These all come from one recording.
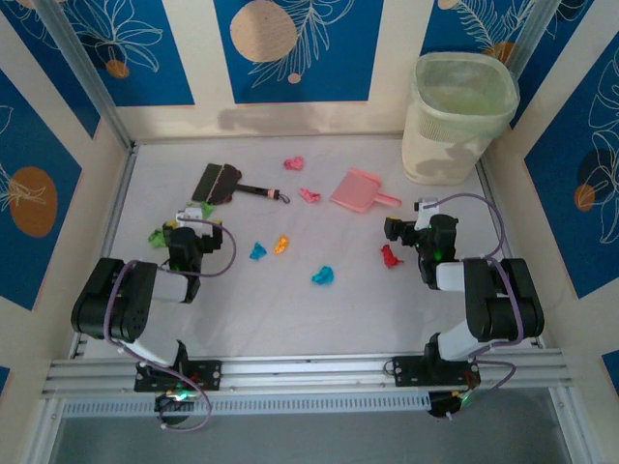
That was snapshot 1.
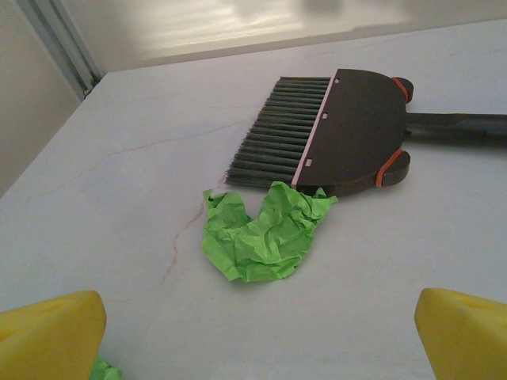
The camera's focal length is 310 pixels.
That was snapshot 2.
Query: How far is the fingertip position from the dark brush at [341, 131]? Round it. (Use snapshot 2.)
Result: 0.17 metres
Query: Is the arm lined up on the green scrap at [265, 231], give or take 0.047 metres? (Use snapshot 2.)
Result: yes
